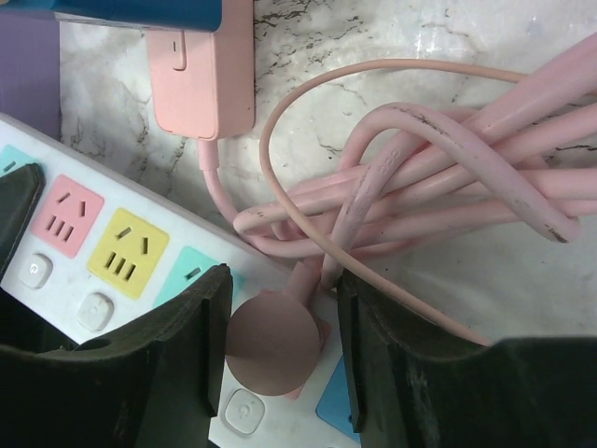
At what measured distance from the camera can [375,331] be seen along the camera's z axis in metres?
0.080

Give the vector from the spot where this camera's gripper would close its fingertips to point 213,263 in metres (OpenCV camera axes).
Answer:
(-0.032, -0.003, 0.011)

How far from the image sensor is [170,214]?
16.6 centimetres

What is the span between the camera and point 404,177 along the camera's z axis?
0.111m

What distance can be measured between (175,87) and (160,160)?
7.8cm

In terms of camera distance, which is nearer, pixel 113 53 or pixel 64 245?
pixel 64 245

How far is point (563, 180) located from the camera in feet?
0.314

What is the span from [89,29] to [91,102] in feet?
0.151

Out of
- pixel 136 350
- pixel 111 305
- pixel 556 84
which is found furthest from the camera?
pixel 111 305

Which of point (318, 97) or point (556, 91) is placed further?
point (318, 97)

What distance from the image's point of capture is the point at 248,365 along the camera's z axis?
127mm

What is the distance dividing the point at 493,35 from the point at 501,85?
1.6 centimetres

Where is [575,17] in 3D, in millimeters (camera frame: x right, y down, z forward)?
(78, -59, 103)

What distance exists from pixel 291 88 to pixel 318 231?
0.075 metres

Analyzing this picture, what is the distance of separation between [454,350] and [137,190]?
157 mm

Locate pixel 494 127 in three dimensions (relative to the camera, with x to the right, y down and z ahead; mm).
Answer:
(51, -26, 96)

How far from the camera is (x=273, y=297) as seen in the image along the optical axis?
0.417 ft

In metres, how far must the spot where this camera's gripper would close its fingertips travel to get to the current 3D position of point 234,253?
0.025

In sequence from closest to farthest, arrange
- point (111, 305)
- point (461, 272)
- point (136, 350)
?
point (136, 350), point (461, 272), point (111, 305)

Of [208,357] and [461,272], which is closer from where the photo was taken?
[208,357]

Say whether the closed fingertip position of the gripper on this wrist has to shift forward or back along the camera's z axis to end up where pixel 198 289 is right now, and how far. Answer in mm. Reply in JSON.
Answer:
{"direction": "back", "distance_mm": 36}

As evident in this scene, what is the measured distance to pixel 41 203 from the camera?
185mm

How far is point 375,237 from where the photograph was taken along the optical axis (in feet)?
0.434

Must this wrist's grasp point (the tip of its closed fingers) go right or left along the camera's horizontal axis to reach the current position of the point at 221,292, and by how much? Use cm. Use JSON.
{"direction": "left", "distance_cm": 2.0}

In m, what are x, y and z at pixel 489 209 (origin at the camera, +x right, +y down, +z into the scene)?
(0.061, -0.005, 0.117)

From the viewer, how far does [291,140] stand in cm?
17.0

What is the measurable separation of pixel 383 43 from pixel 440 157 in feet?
0.192
